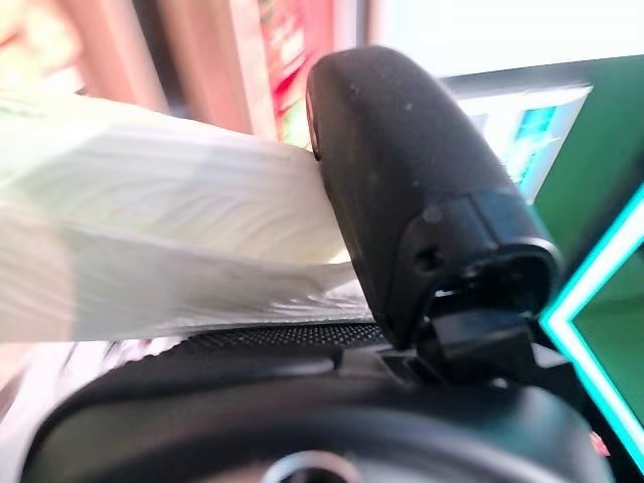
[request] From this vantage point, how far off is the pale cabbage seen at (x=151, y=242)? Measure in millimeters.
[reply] 102mm.
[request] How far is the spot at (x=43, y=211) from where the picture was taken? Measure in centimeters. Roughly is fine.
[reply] 10cm.
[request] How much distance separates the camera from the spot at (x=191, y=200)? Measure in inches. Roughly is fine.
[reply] 4in.
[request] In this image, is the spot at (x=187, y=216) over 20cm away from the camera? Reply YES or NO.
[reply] NO.
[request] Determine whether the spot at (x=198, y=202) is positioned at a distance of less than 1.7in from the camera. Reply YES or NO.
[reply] NO.
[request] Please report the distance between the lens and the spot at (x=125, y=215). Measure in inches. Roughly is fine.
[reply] 4in.
